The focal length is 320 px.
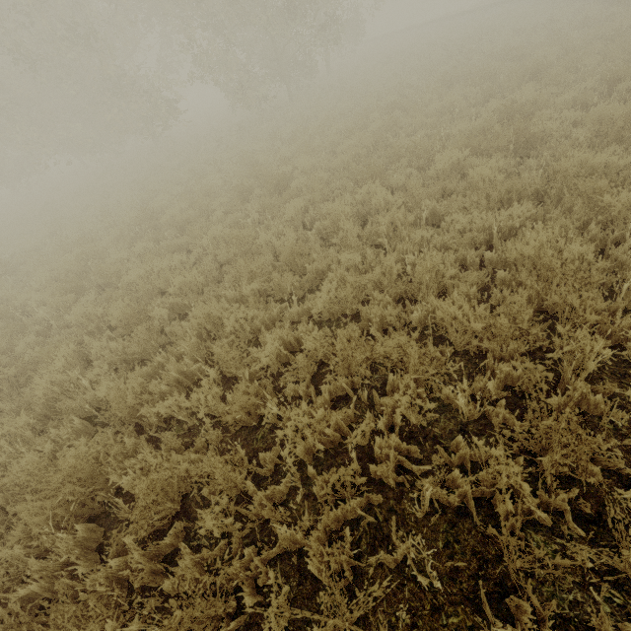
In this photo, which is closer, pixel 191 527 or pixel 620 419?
pixel 620 419

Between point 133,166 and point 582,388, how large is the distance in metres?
21.8

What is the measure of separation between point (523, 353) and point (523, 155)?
5420 millimetres

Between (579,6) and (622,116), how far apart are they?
17.9 metres

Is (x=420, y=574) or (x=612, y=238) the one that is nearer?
(x=420, y=574)

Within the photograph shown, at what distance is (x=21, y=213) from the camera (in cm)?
1811

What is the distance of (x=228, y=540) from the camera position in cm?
294

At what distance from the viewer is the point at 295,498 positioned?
305 centimetres

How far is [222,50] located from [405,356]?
19.8m

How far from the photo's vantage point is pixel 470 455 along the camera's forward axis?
9.18ft

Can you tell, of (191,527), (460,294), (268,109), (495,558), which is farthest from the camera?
(268,109)

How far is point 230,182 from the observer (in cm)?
1087

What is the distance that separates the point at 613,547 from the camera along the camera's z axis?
2215mm

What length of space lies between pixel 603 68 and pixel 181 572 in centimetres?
1249

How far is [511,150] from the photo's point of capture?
21.2ft

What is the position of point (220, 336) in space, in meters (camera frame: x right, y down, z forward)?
(-1.51, 0.34, 5.02)

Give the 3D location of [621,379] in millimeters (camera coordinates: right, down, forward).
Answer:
(2919, 606, 3008)

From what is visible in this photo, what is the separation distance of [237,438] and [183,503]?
809 mm

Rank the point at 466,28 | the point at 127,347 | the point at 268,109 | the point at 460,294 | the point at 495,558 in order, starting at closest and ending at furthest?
the point at 495,558 < the point at 460,294 < the point at 127,347 < the point at 268,109 < the point at 466,28

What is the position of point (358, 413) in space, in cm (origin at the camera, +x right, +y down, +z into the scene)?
(47, 109, 349)

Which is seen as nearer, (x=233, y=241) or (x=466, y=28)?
(x=233, y=241)

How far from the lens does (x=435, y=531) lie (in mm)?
2561

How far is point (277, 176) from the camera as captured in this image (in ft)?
28.5
